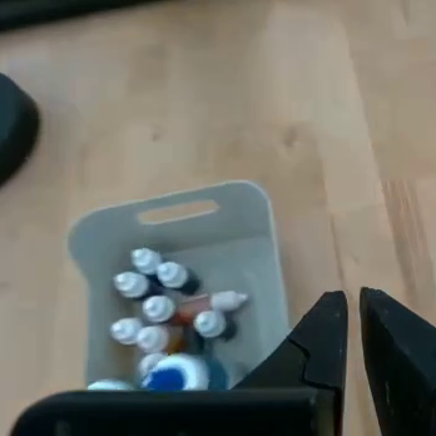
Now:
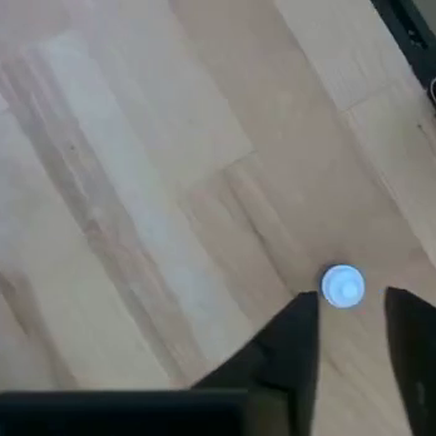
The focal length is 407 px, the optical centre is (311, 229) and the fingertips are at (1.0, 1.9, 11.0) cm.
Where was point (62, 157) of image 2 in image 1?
[407, 242]
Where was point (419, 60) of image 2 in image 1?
out of view
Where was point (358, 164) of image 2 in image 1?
out of view
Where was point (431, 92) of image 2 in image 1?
out of view
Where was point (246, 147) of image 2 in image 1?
out of view
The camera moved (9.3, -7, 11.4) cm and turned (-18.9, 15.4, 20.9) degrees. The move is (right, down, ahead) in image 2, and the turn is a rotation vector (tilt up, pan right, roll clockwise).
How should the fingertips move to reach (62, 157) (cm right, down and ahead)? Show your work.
In image 1: (407, 242)
Lens distortion: small
Without the rotation = (407, 242) rotated by (18.9, -15.4, -20.9) degrees = (273, 91)
Shift in x = 273 − 62 = 211 px
Pixels from centre = 273 − 311 = -38 px
Depth = (focal length × move right − pixels from centre × move ahead) / shift = (407 × 9.3 − (-38) × 11.4) / 211 = (3785.1 − (-433.2)) / 211 = 4218.3 / 211 = 20.0 cm
Right of the camera ≈ -12.4 cm
Down from the camera ≈ -3.6 cm
From the fingertips = (right, down, depth) − fingertips = (-12.4, -3.6, 20.0) − (1.0, 1.9, 11.0) = (-13.4, -5.5, 9.0) cm
If I closed now, would that point be between the fingertips? no
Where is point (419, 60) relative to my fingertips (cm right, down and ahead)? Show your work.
In image 1: out of view, so can't triangulate
Depth ≈ 21.0 cm
Right of the camera = (x − centre x) × depth / focal length = (419 − 311) × 21.0 / 407 = 5.6 cm
Down from the camera = (y − centre y) × depth / focal length = (60 − 229) × 21.0 / 407 = -8.7 cm
From the fingertips = (right, down, depth) − fingertips = (5.6, -8.7, 21.0) − (1.0, 1.9, 11.0) = (4.6, -10.6, 10.0) cm
If I closed now, would that point be between the fingertips? no
